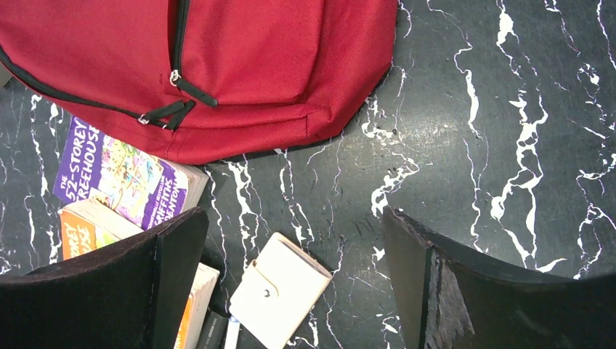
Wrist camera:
Next: depth of pixel column 147, row 25 minus depth of pixel column 123, row 267.
Options: 21.0 inches | 4.6 inches | 2.1 inches | 9.8 inches
Answer: 9.8 inches
what depth is pixel column 134, row 268 at
Options: 1.6 inches | 3.4 inches
Answer: 3.4 inches
Which object, pixel column 390, row 289 or pixel column 459, row 307, has more distance to the camera?
Options: pixel column 459, row 307 | pixel column 390, row 289
Answer: pixel column 390, row 289
What's the spatial distance between pixel column 147, row 25 and pixel column 152, row 294?
Options: 25.2 inches | 95.3 inches | 13.0 inches | 49.0 inches
Answer: 13.0 inches
